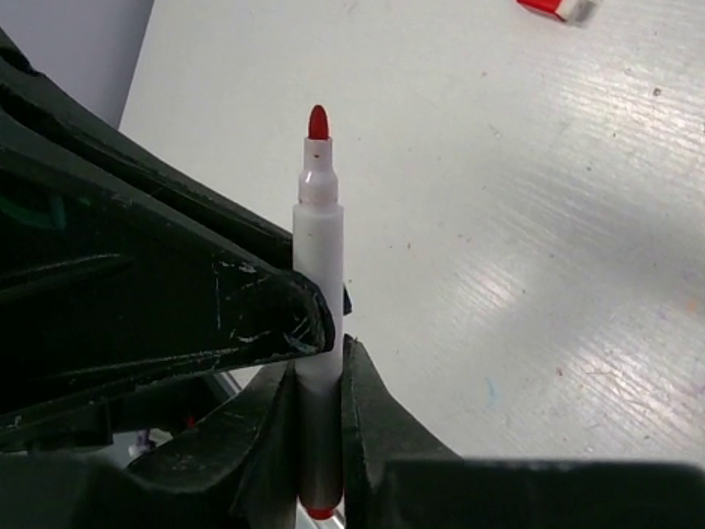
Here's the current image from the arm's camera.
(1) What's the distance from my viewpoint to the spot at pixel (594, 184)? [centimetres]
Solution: 26.4 cm.
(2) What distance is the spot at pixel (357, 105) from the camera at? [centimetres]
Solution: About 37.4 cm from the camera.
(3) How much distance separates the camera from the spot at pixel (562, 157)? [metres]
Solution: The depth is 0.276 m.
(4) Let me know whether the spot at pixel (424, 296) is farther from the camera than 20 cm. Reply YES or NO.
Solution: YES
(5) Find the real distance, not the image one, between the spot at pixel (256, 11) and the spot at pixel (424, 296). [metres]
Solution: Around 0.276 m, point to point.
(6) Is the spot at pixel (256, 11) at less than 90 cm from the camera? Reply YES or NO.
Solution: YES
